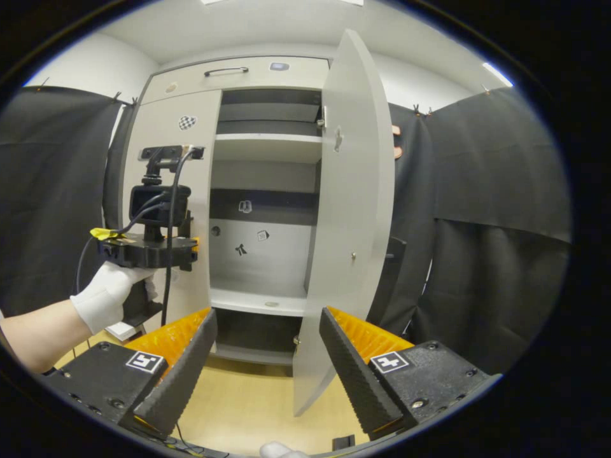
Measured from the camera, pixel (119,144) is 65.2 centimeters away.
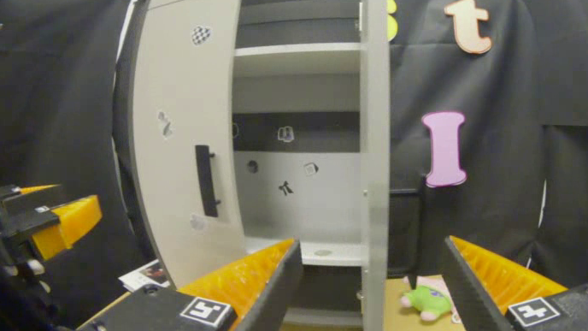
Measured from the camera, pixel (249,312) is 9.0 centimeters away.
